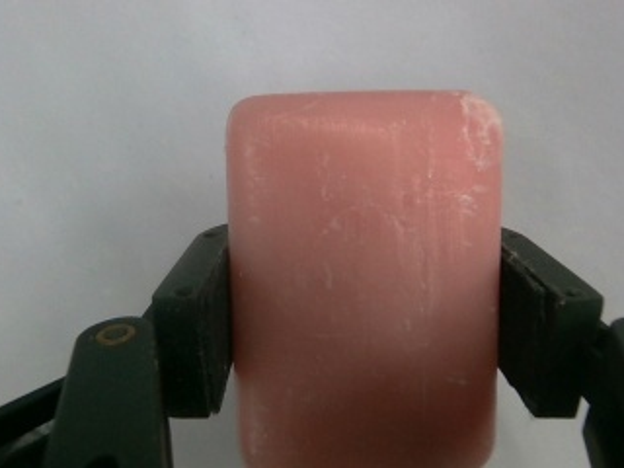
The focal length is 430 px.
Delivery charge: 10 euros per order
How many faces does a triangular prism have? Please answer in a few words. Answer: Five faces in total.
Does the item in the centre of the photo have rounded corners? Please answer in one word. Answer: Yes
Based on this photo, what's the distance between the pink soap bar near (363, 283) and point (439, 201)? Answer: The distance is about 2.0 cm.
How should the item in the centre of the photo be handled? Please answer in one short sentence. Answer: It should be held gently but securely by its two long sides.
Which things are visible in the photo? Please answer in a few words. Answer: A pink block, dark gripper fingers and a pale surface.
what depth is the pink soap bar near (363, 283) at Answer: Around 7.6 cm.
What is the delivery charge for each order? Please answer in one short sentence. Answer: The delivery charge is 10 euros per order.
